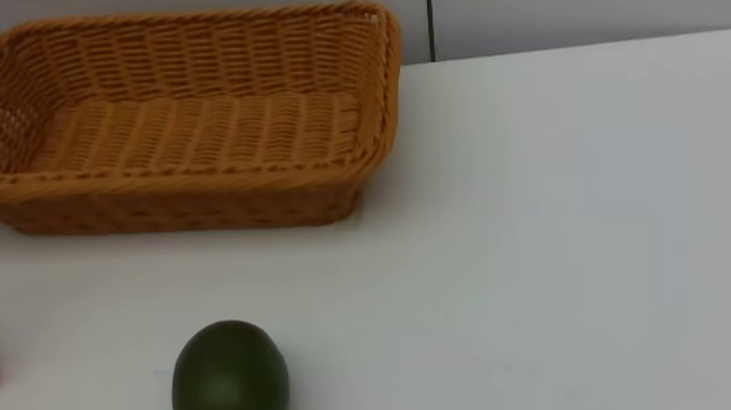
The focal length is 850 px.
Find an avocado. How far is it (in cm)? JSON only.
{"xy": [232, 386], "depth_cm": 40.9}
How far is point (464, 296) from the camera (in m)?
0.50
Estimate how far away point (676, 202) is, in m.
0.53
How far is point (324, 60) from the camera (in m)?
0.63
